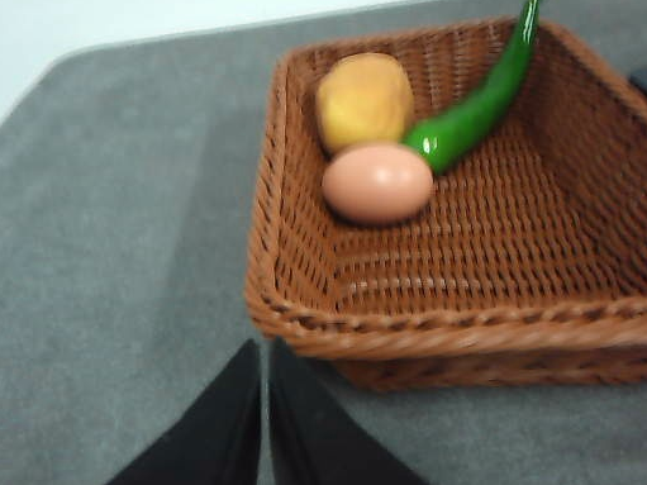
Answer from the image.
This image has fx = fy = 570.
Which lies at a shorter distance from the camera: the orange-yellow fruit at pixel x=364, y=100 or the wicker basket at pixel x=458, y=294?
wicker basket
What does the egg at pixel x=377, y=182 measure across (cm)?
5.9
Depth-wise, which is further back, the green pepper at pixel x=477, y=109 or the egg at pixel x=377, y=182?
green pepper
